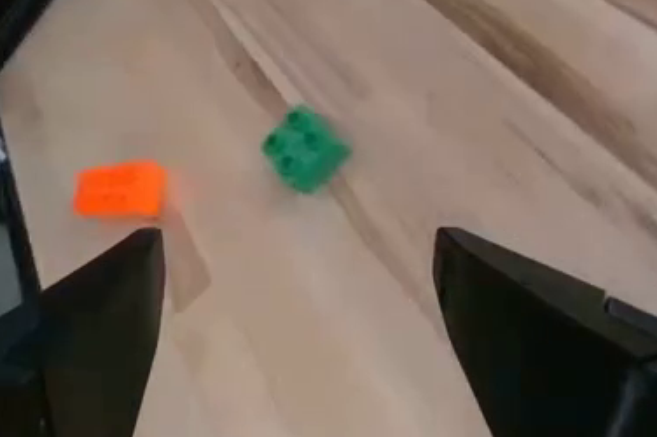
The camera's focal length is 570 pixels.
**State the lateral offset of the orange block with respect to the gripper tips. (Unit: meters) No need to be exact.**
0.09 meters left

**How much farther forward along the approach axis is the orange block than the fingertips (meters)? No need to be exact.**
0.23 meters

